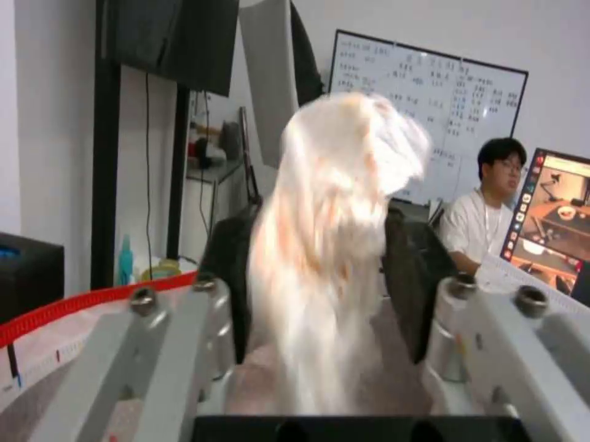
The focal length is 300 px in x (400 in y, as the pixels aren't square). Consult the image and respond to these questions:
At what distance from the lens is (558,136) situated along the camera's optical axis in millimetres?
2676

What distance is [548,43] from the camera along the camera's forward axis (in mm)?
2552

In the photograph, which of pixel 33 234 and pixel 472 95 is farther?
pixel 472 95

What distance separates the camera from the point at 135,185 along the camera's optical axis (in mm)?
1133

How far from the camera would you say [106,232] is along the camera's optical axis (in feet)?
2.627

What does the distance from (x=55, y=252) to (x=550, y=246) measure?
1424mm

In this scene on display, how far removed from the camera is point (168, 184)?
1418mm

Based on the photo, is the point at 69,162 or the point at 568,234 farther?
the point at 568,234

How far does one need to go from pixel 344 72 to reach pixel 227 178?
118.5cm

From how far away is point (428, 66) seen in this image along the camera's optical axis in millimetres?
2500

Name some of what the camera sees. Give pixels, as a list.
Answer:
- tissue [332,202]

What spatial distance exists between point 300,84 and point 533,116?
91.63 inches

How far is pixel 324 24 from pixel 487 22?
1372mm

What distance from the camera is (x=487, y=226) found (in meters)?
1.850

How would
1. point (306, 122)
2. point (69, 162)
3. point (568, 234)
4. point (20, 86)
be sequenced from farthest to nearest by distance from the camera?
point (568, 234), point (69, 162), point (20, 86), point (306, 122)

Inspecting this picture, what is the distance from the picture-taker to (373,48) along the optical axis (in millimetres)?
2451

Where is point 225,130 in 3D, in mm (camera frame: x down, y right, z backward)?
(-535, -585, -2522)

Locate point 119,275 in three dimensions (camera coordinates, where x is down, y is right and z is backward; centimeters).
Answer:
(14.8, -56.9, -97.1)
